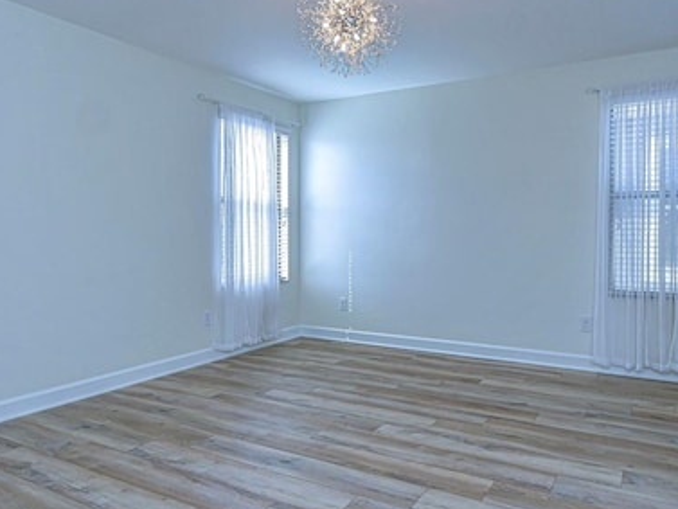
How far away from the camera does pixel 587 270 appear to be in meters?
3.99

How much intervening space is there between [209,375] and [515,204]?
9.71 ft

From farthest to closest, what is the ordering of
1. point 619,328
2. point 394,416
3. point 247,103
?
point 247,103 → point 619,328 → point 394,416

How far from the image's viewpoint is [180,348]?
4.44 metres

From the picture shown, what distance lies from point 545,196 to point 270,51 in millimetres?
2587

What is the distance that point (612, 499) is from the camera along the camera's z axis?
2147 millimetres

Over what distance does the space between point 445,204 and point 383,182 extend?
709 millimetres

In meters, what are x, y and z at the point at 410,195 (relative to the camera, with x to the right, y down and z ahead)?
(0.73, -0.60, 4.88)

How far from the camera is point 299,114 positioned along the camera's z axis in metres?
5.54

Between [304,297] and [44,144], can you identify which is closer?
[44,144]

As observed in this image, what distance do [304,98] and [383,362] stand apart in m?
2.85

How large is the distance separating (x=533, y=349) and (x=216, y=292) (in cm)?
284

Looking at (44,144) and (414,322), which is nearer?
(44,144)

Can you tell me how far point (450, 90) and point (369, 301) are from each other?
2256 mm

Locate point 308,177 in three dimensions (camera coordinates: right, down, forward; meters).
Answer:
(-0.31, -0.87, 5.56)

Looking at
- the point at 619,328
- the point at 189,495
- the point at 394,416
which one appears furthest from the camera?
the point at 619,328

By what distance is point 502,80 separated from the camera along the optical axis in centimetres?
428

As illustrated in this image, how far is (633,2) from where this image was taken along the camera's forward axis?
2.77 meters

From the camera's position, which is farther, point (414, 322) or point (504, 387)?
point (414, 322)

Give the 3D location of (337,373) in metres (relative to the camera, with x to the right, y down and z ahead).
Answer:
(0.01, 0.96, 4.23)

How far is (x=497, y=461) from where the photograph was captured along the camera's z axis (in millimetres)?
2553

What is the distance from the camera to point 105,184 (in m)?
3.81

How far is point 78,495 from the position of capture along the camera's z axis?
95.8 inches
